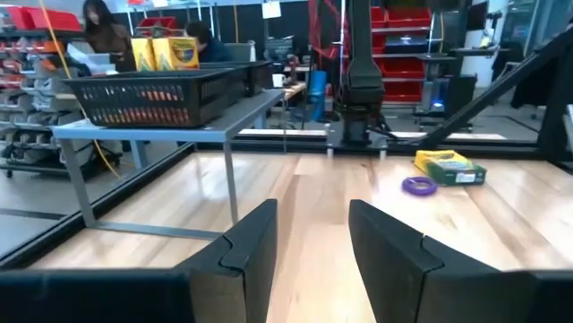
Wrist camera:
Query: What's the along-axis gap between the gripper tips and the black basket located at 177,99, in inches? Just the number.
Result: 7.7
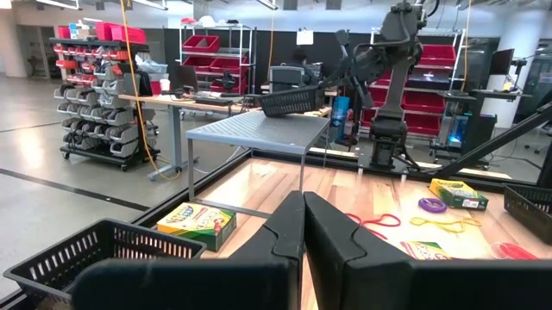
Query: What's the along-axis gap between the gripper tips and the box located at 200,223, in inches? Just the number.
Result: 10.1
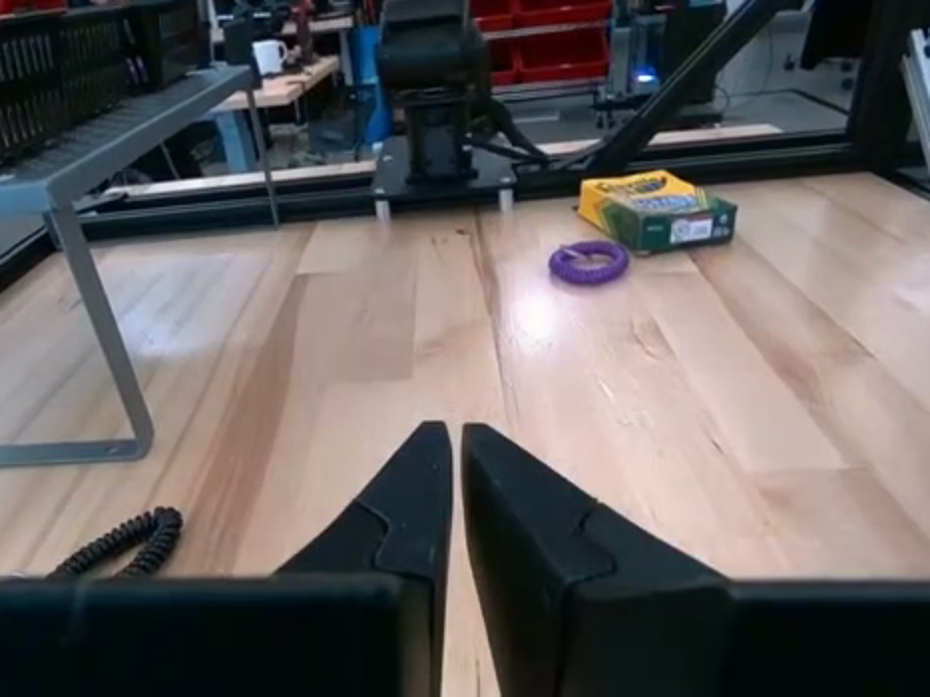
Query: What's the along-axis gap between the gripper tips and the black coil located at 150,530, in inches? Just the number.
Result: 4.8
